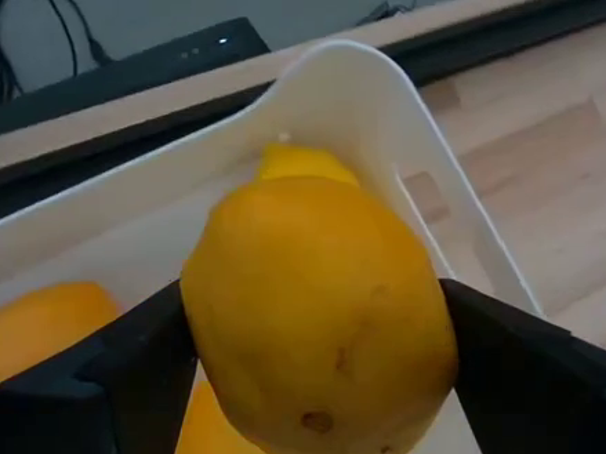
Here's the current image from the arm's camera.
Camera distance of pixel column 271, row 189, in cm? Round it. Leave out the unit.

9

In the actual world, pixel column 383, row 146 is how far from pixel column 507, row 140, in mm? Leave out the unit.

112

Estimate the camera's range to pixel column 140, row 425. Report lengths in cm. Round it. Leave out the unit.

7

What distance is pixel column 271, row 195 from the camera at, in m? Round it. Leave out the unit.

0.09

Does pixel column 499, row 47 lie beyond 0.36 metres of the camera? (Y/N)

N

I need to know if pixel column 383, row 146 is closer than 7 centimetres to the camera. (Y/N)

N

